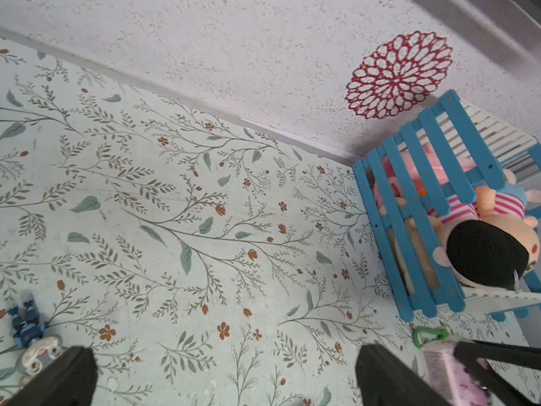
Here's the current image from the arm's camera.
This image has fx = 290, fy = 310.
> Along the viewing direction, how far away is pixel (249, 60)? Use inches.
19.1 inches
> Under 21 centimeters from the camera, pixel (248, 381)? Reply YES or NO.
NO
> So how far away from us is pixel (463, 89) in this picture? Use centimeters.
59.3 centimeters
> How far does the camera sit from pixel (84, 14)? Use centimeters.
38.6 centimeters
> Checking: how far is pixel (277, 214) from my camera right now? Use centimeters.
48.2 centimeters
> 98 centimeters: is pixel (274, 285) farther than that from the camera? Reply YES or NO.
NO
